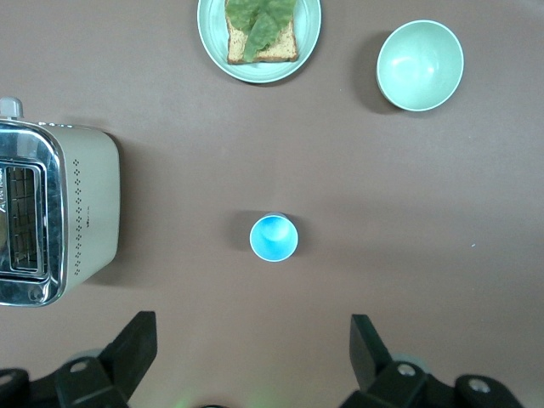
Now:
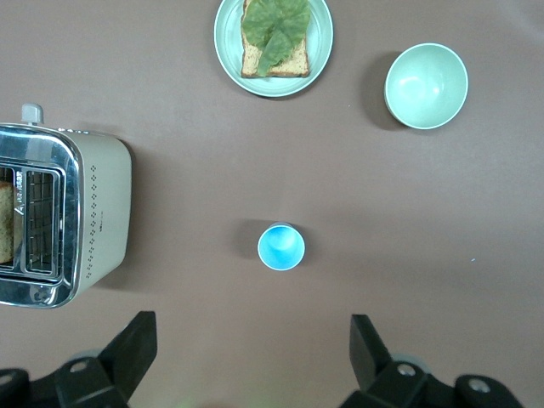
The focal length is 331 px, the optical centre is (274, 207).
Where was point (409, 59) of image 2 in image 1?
[401, 38]
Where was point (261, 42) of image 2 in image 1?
[246, 25]
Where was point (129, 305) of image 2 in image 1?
[124, 301]
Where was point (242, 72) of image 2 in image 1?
[228, 58]
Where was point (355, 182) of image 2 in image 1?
[349, 169]
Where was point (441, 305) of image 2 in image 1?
[441, 292]
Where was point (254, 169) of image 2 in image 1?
[245, 159]
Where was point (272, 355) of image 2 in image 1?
[270, 347]
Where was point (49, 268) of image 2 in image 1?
[36, 265]
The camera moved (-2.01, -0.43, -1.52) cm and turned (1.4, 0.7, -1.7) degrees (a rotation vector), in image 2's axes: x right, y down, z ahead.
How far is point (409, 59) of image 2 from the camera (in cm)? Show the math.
Match in image 1: (401, 38)
Lens distortion: small
Without the rotation = (401, 38) rotated by (-1.4, -0.7, 1.7) degrees = (400, 53)
Shift in x = 400 - 409 = -9 px, too small to triangulate
Estimated depth ≈ 55.2 cm
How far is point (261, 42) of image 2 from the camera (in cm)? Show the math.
Match in image 1: (246, 25)
Lens distortion: small
Without the rotation = (246, 25) rotated by (-1.4, -0.7, 1.7) degrees = (248, 34)
Shift in x = 248 - 261 = -13 px
Pixels from centre = 248 - 274 = -26 px
Depth = (focal length × move right - pixels from centre × move ahead) / shift = (331 × (-2.01) - (-26) × (-1.52)) / (-13) = (-665.31 - 39.52) / (-13) = -704.83 / (-13) = 54.2 cm
